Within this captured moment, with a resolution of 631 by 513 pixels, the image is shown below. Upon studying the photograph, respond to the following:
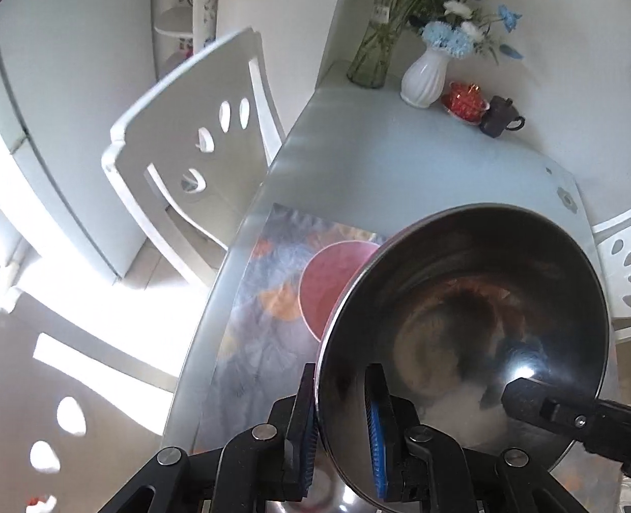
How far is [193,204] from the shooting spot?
0.406 meters

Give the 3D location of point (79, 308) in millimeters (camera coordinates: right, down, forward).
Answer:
(-904, 162, 930)

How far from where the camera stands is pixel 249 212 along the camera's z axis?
416 mm

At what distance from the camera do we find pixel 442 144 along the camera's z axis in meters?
0.591

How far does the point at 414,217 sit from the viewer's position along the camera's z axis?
46.4 centimetres

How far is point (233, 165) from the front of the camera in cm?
48.5

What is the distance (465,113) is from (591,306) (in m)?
0.675

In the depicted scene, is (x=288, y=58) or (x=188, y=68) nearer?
(x=188, y=68)

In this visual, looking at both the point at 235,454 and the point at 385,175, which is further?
the point at 385,175

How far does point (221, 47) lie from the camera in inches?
13.85

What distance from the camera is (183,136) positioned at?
1.147 ft

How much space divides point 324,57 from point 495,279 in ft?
1.976

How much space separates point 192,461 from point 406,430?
0.059 meters

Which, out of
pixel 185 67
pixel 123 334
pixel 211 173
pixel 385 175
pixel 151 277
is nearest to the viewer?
pixel 185 67

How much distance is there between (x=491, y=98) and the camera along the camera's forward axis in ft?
2.117

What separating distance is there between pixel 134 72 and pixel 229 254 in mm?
739

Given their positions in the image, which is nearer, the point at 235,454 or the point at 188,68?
the point at 235,454

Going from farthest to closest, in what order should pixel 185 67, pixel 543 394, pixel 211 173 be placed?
pixel 211 173
pixel 185 67
pixel 543 394

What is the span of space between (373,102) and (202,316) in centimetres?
55.4

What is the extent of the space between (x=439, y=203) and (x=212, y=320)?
396 millimetres

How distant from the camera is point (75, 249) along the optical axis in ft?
2.435

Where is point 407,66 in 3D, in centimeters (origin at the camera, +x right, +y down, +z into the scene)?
(21.6, -48.7, 66.2)

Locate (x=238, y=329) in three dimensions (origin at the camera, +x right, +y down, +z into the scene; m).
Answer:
(-0.086, 0.078, 0.330)
